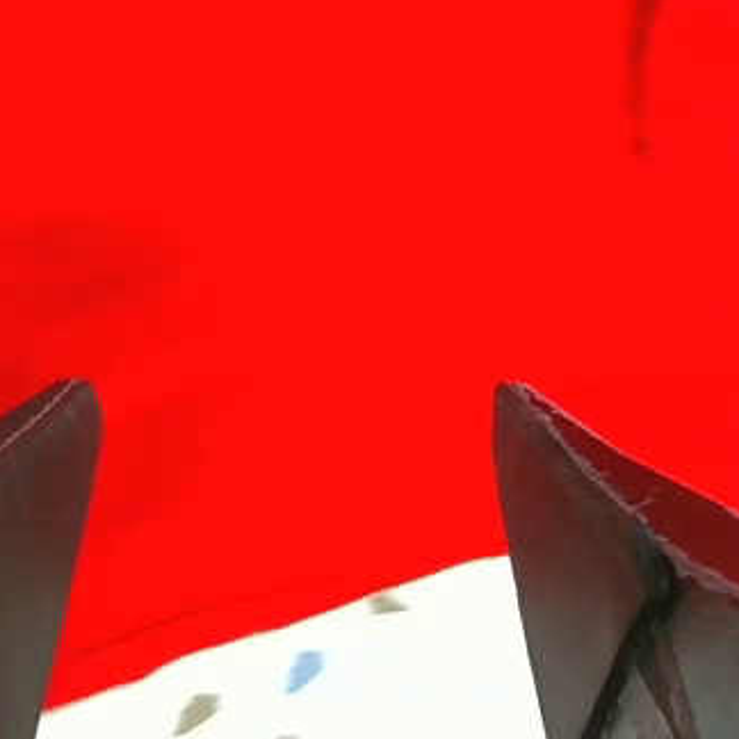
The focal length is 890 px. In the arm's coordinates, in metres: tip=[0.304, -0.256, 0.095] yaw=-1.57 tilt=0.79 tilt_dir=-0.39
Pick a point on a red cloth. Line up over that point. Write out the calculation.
Red cloth: at (185, 76)
Going straight down, the gripper lands at: (184, 308)
Gap right in the picture ≈ 0.001 m
Gap up in the picture ≈ 0.058 m
Picture right, in the arm's axes = (cos(yaw), sin(yaw)) = (cos(-1.57), sin(-1.57)) = (0.001, -1.000)
Picture up, in the arm's axes = (-sin(yaw), cos(yaw)) = (1.000, 0.001)
Move = gap right · picture right + gap up · picture up = 0.001 · (0.001, -1.000) + 0.058 · (1.000, 0.001) = (0.058, -0.001) m
New position = tip + move = (0.304, -0.256) + (0.058, -0.001) = (0.362, -0.257) m
Distance to move = √(0.058² + (-0.001)²) = 0.058 m
Already lined up (within 0.02 m)? 0.058 ≥ 0.02, so no
